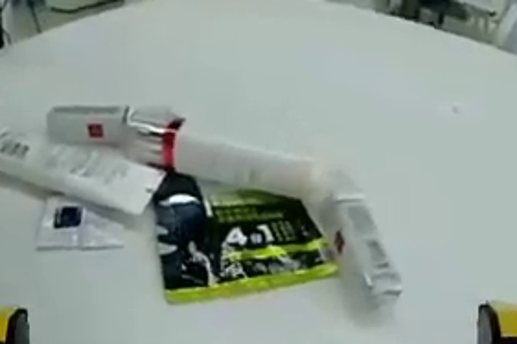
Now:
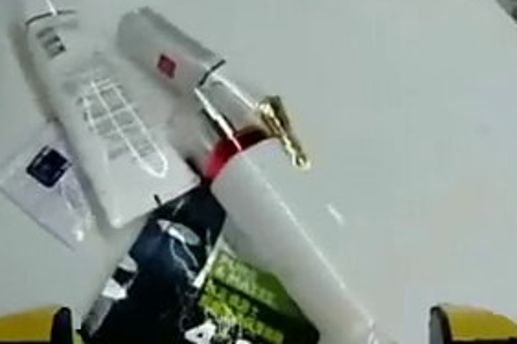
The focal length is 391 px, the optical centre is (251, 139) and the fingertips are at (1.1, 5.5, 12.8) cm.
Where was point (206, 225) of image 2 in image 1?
[188, 188]
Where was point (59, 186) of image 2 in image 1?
[84, 221]
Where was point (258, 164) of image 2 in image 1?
[193, 131]
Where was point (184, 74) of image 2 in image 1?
[111, 126]
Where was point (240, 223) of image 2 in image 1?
[203, 175]
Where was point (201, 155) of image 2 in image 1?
[156, 156]
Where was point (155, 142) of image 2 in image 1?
[126, 163]
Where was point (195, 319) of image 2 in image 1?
[225, 230]
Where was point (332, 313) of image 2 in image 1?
[294, 176]
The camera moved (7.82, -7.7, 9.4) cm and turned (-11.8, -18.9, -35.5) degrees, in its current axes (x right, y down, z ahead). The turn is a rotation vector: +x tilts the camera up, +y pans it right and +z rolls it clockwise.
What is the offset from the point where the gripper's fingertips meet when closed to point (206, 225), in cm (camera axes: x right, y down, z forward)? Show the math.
Same point in image 1: (188, 188)
Lens distortion: small
Corrected for the turn = (188, 188) rotated by (11.8, 18.9, 35.5) degrees = (318, 105)
Shift in y = 105 - 225 = -120 px
Pixels from centre = 105 - 139 = -34 px
Depth = (focal length * move down - pixels from centre * move ahead) / shift = (391 * (-7.7) - (-34) * 9.4) / (-120) = (-3010.7 - (-319.6)) / (-120) = -2691.1 / (-120) = 22.4 cm
Right of the camera ~ -2.6 cm
Down from the camera ~ 5.1 cm
From the fingertips = (right, down, depth) - fingertips = (-2.6, 5.1, 22.4) - (1.1, 5.5, 12.8) = (-3.7, -0.4, 9.6) cm
Is that point where the fingertips would close? no
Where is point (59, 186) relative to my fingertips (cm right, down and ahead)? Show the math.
Same point in image 1: (84, 221)
Lens distortion: significant, but it mostly cancels in the depth
Corrected for the turn = (84, 221) rotated by (11.8, 18.9, 35.5) degrees = (224, 75)
Shift in x = 224 - 59 = 165 px
Pixels from centre = 224 - 251 = -27 px
Depth = (focal length * move right - pixels from centre * move ahead) / shift = (391 * 7.82 - (-27) * 9.4) / 165 = (3057.62 - (-253.8)) / 165 = 3311.42 / 165 = 20.1 cm
Right of the camera ~ -10.9 cm
Down from the camera ~ 2.7 cm
From the fingertips = (right, down, depth) - fingertips = (-10.9, 2.7, 20.1) - (1.1, 5.5, 12.8) = (-12.0, -2.8, 7.3) cm
Is that point where the fingertips would close? no
